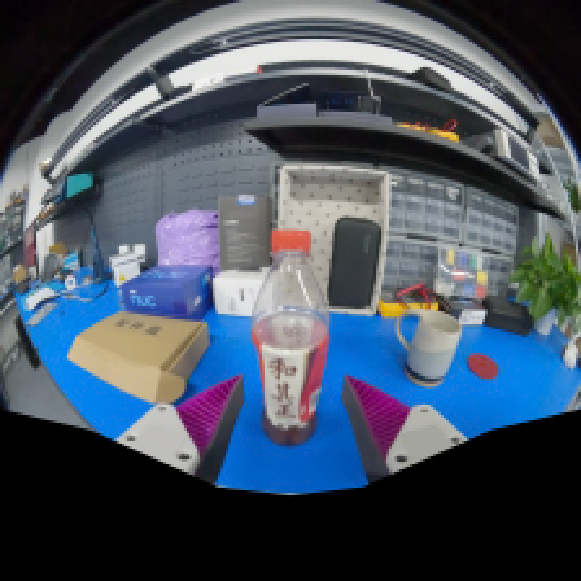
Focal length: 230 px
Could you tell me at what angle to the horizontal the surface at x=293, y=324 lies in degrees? 71 degrees.
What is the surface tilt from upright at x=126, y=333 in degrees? 89 degrees.
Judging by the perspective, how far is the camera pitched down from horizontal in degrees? 20 degrees.
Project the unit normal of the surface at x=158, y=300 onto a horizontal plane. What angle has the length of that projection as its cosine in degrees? 2 degrees.
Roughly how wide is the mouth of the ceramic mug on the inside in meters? 0.067 meters.
